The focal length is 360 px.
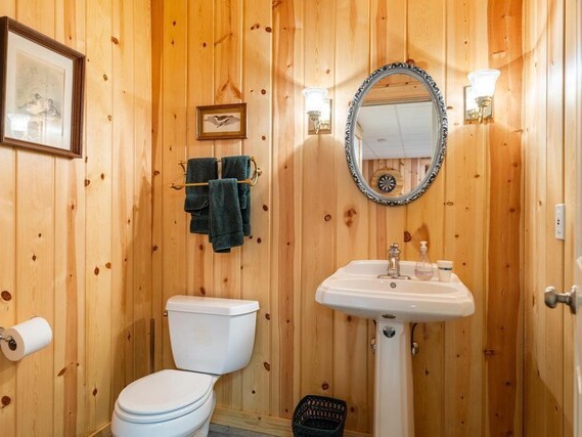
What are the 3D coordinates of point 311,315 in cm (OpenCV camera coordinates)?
(11, 52, 193)

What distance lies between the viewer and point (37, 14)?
1.46 m

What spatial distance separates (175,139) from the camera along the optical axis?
2.15 m

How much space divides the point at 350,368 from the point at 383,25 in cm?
177

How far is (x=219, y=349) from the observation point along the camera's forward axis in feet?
6.00

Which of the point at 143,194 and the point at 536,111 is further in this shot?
the point at 143,194

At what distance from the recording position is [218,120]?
207 centimetres

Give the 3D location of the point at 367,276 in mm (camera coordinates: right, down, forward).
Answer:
(375, 286, 1768)

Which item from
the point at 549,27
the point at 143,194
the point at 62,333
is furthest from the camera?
the point at 143,194

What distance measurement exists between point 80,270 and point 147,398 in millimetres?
688

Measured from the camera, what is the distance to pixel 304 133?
6.35ft

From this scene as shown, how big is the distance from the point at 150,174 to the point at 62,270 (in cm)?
78

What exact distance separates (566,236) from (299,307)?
1230mm

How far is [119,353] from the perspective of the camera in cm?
195

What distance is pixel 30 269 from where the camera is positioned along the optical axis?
1451 millimetres

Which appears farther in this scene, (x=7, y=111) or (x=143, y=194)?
(x=143, y=194)

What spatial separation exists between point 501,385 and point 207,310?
1.45m

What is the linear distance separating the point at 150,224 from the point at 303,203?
3.15ft

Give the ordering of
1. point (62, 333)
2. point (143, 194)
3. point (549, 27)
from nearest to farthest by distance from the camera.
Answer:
point (549, 27)
point (62, 333)
point (143, 194)

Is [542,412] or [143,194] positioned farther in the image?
[143,194]

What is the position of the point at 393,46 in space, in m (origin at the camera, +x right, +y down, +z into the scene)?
(0.51, -0.87, 1.82)

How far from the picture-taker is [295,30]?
1.95 m

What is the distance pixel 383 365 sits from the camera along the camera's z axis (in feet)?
4.96
